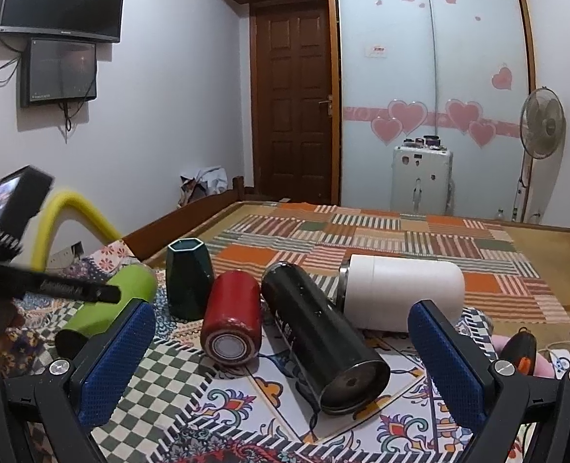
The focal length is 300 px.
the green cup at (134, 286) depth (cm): 33.2
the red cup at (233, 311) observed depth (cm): 27.6
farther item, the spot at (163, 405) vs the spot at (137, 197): spot at (137, 197)
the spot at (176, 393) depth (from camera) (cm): 23.8
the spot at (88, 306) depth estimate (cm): 25.9
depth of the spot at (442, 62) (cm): 166.6
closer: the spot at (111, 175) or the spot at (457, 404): spot at (457, 404)
